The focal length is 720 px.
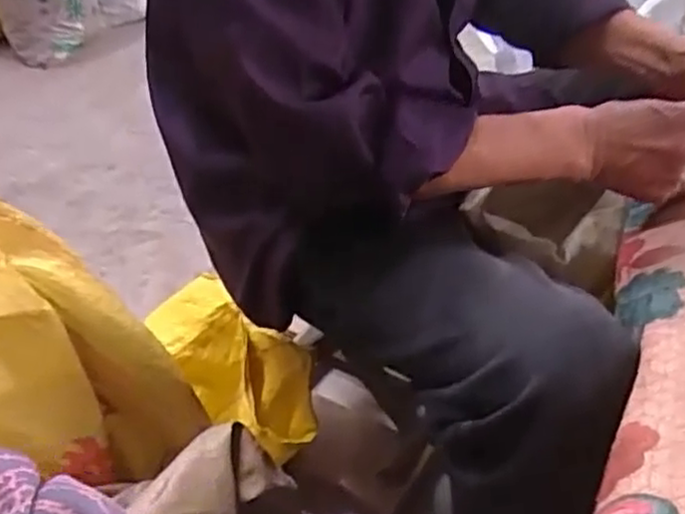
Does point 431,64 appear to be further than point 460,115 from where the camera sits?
Yes

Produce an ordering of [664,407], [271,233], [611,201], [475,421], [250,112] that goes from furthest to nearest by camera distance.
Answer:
[611,201], [271,233], [250,112], [475,421], [664,407]

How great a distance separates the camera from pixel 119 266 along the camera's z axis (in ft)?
4.42

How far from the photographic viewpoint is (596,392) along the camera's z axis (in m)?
0.46

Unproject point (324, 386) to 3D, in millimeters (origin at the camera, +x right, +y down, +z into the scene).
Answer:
(-30, 212, 1166)

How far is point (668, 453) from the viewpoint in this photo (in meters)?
0.40

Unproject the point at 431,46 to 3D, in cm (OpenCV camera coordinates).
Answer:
(9.0, -21.3, 72.5)

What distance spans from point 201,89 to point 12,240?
23.8 centimetres

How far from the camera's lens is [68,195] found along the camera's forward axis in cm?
158.8

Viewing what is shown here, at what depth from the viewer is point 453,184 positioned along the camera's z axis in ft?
2.05

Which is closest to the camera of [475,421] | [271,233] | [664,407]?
[664,407]

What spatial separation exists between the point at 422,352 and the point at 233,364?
483 mm

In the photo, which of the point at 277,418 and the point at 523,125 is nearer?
the point at 523,125

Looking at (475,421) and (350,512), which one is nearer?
(475,421)

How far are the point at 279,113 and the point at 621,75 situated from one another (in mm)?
532

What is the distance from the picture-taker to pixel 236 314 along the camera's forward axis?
3.207ft

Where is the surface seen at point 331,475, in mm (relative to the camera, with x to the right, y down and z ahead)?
(-16, 300, 981)

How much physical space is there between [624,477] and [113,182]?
1.53 metres

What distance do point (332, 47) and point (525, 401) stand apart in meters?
0.29

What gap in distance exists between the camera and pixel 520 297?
493 mm

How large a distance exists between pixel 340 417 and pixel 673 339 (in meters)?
0.63

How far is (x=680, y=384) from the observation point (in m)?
0.44

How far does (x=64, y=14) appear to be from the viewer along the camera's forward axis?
6.824ft
